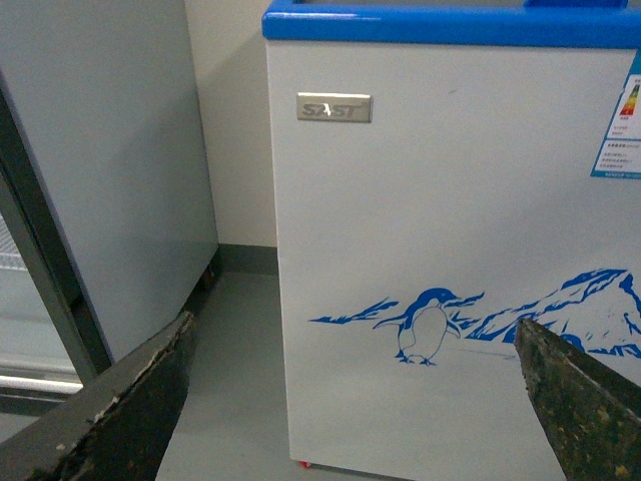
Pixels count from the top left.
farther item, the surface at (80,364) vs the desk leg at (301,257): no desk leg visible
fridge in view: yes
